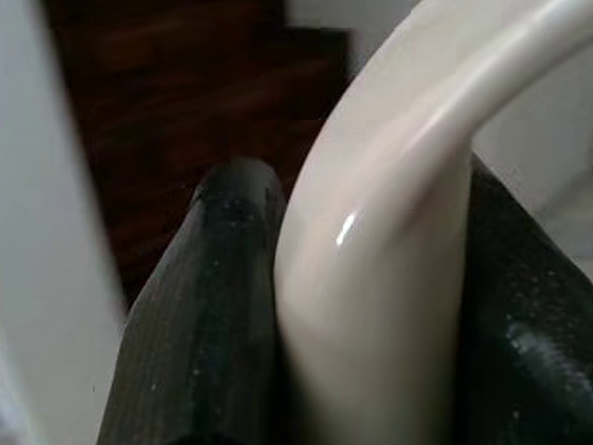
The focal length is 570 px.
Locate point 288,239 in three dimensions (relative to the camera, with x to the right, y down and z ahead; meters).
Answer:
(-0.001, 0.002, 0.059)

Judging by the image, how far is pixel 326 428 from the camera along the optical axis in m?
0.062

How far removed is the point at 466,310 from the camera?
6.0cm

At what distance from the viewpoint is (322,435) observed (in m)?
0.063

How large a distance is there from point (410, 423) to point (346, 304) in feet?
0.051

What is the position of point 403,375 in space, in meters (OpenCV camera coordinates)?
(0.011, 0.015, 0.059)

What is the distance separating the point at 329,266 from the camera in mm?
55

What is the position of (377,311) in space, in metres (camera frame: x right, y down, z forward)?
(0.008, 0.008, 0.056)

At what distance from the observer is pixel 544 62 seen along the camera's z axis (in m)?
0.063

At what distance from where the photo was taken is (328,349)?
59 mm

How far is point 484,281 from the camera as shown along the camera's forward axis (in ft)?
0.195

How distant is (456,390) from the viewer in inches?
2.46

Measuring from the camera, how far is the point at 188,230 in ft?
0.226
